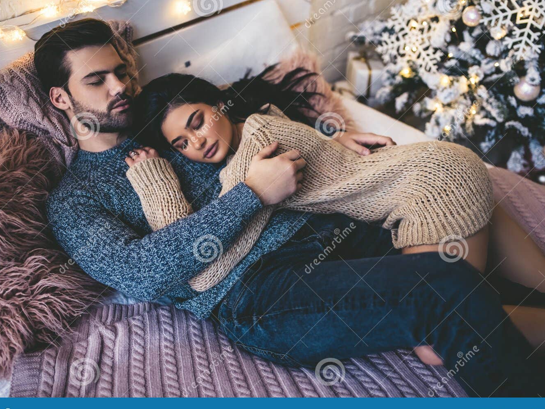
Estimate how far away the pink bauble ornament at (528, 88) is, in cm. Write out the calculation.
Edges: (514, 85), (538, 97)
True size: about 9.3 cm
Size in pixels = sqrt((538 - 514)^2 + (97 - 85)^2) = 27 px
Focal length: about 440 px
Depth = focal length * true size / size in pixels = 440 * 9.3 / 27 = 151.6 cm
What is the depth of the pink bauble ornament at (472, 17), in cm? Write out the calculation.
Edges: (471, 5), (471, 26)
True size: about 7.3 cm
Size in pixels = 26 - 5 = 21 px
Depth = focal length * true size / size in pixels = 440 * 7.3 / 21 = 153.0 cm
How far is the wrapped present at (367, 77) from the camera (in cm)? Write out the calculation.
Edges: (357, 51), (357, 97)
True size: about 21.1 cm
Size in pixels = 97 - 51 = 46 px
Depth = focal length * true size / size in pixels = 440 * 21.1 / 46 = 201.8 cm
